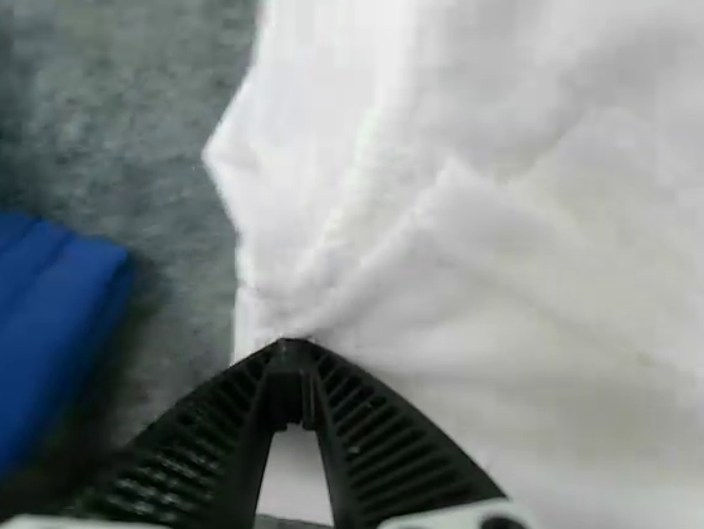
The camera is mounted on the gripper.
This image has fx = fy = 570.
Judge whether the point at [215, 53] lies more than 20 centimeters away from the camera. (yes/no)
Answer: No.
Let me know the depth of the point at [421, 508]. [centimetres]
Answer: 8.2 centimeters.
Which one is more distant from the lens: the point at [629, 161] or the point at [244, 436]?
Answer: The point at [629, 161].
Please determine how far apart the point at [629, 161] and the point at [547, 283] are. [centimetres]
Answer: 2.9 centimeters.
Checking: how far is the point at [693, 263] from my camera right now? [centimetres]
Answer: 12.3 centimeters.
